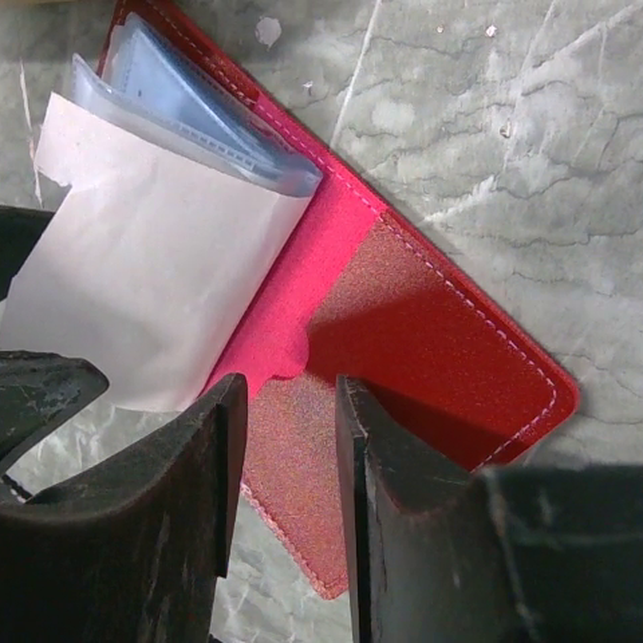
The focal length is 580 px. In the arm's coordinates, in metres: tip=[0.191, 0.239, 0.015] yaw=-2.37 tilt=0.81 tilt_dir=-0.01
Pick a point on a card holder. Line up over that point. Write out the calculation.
Card holder: pixel (369, 311)
Going straight down, the gripper lands at: (318, 376)
Offset right in the image ≈ 0.016 m
Offset up in the image ≈ 0.022 m
Image right, in the arm's axes = (cos(yaw), sin(yaw)) = (cos(-2.37), sin(-2.37)) = (-0.717, -0.697)
Image up, in the arm's axes = (-sin(yaw), cos(yaw)) = (0.697, -0.717)
Move = offset right × image right + offset up × image up = 0.016 × (-0.717, -0.697) + 0.022 × (0.697, -0.717) = (0.004, -0.027) m
New position = tip + move = (0.191, 0.239) + (0.004, -0.027) = (0.195, 0.212) m
Length of the move = √(0.004² + (-0.027)²) = 0.027 m
Already lined up (within 0.02 m)? 0.027 ≥ 0.02, so no
